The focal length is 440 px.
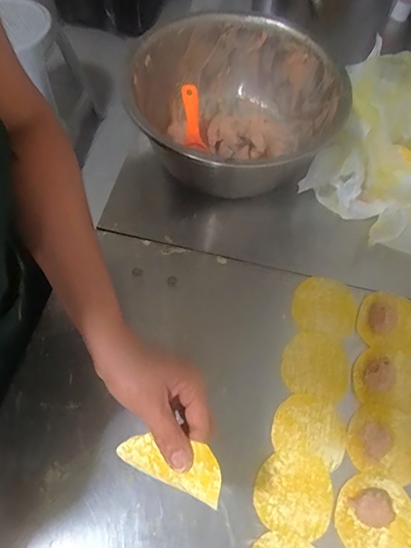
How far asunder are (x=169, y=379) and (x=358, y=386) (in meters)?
0.268

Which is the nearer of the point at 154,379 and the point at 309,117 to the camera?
the point at 154,379

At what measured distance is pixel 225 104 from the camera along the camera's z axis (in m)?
0.730

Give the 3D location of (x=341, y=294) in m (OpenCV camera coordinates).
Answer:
(0.174, 0.026, 0.557)

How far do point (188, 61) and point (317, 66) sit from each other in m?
0.195

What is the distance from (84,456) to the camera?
1.520ft

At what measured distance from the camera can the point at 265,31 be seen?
67.1cm

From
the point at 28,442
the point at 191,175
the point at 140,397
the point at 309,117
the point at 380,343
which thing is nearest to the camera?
the point at 140,397

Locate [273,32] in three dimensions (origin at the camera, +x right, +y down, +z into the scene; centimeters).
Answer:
(10.4, -36.8, 66.5)

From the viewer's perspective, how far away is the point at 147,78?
0.624 metres

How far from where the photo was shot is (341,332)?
535 mm

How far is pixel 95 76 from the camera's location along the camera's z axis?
1754mm

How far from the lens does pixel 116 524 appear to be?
1.427ft

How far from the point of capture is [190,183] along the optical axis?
62.5 centimetres

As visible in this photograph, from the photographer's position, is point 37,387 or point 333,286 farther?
point 333,286

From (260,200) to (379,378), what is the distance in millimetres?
287

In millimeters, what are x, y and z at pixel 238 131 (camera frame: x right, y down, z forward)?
(48, -207, 632)

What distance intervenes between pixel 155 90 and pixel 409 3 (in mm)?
594

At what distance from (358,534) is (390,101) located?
632 mm

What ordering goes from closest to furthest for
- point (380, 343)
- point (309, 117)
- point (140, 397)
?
point (140, 397) → point (380, 343) → point (309, 117)

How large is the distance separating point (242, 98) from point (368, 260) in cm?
35.0

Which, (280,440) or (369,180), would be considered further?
(369,180)

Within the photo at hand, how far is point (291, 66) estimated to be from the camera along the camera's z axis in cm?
67.5
